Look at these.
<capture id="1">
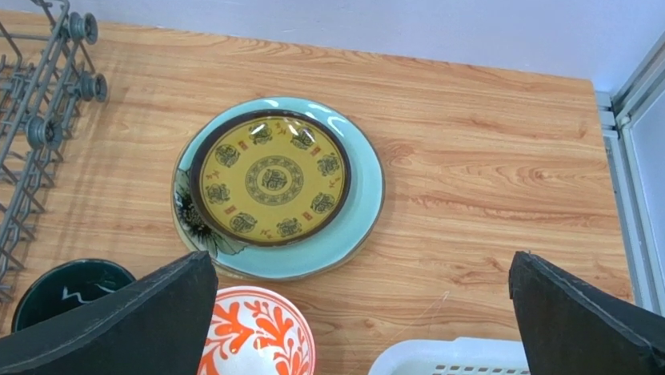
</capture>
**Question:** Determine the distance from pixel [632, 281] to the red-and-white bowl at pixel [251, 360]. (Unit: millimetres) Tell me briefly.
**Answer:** That's roughly 395 mm.

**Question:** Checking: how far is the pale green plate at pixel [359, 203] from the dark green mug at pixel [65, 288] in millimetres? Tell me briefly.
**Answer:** They're about 251 mm apart.

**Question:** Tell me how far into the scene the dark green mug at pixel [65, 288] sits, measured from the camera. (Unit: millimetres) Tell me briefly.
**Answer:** Estimated at 400 mm.

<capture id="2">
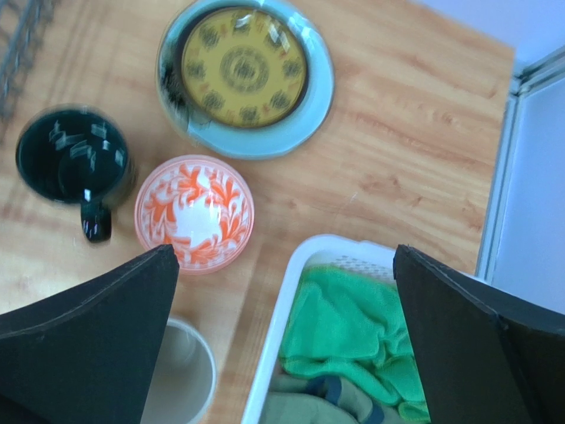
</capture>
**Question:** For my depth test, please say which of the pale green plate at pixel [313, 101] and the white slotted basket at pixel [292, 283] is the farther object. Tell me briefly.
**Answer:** The farther one is the pale green plate.

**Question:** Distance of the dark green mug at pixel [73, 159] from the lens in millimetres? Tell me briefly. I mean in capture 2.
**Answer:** I'd estimate 399 mm.

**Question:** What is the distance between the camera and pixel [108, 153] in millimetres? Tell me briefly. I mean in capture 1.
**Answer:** Maybe 543 mm.

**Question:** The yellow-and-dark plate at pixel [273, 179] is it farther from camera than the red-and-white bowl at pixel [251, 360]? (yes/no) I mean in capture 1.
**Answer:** Yes.

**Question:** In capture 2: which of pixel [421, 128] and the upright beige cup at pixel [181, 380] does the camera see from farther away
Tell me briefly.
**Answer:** Farther: pixel [421, 128]

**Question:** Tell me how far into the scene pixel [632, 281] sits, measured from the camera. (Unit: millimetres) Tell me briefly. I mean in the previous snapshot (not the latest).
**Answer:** Approximately 518 mm.

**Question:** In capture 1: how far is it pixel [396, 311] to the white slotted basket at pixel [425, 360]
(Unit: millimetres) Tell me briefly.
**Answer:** It's about 121 mm.

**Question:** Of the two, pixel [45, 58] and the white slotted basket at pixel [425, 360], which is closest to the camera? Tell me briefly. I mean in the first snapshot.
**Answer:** The white slotted basket at pixel [425, 360] is nearer.

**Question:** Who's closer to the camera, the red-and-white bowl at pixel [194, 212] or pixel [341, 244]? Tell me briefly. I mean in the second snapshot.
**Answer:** Pretty sure it's pixel [341, 244].

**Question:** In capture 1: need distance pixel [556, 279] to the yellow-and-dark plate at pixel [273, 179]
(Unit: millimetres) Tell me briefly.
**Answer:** They're about 409 mm apart.

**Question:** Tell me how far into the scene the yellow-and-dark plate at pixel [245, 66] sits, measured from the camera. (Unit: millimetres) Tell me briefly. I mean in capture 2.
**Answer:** Roughly 435 mm from the viewpoint.

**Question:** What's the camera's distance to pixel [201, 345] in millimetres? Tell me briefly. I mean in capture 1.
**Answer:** 140 mm or so.

